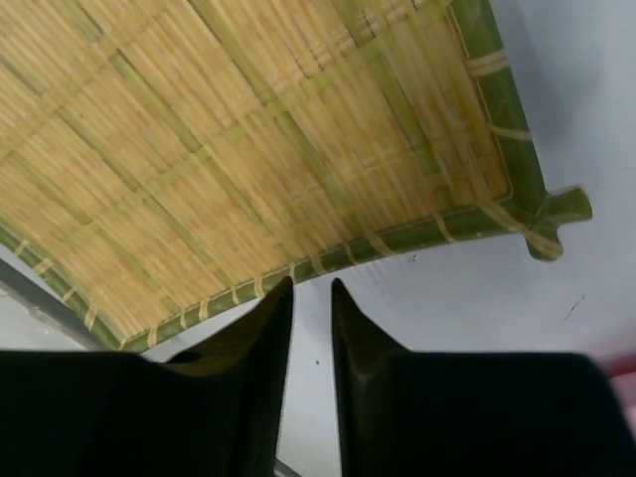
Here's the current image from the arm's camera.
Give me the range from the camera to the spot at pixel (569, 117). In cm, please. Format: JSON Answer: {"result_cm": 11.2}
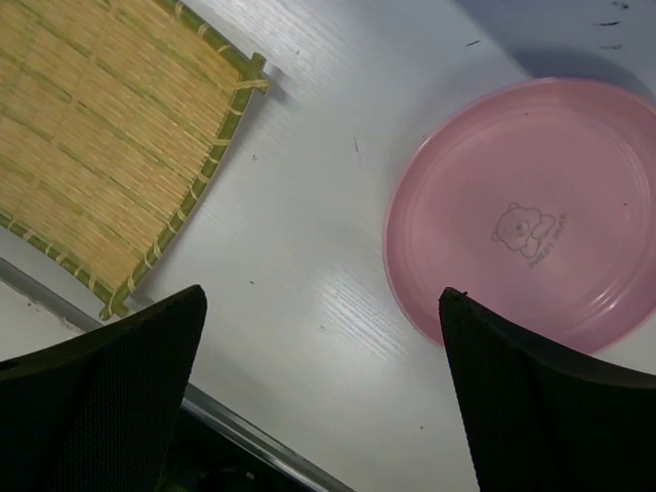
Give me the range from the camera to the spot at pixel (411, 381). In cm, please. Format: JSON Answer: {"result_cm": 33.1}
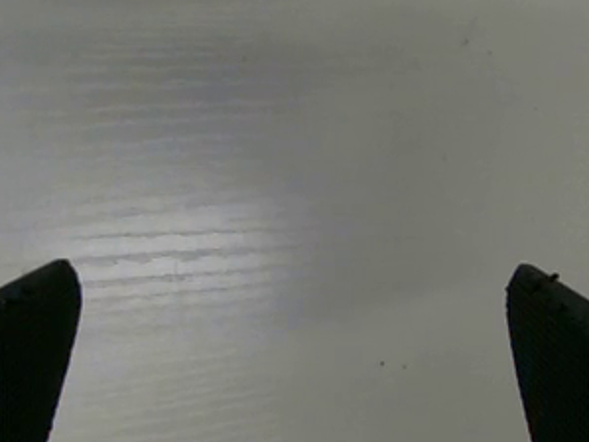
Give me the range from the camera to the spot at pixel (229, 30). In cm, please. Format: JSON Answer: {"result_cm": 21.2}
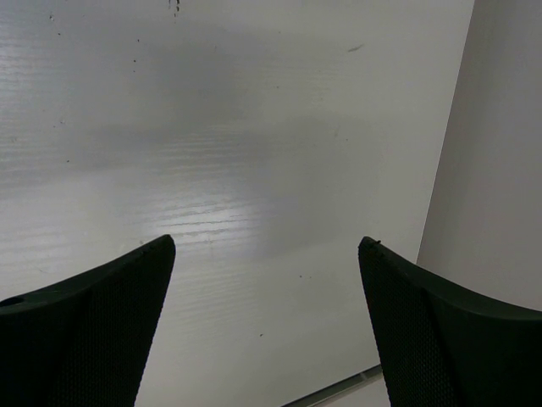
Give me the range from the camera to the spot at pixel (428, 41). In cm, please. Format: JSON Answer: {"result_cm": 25.3}
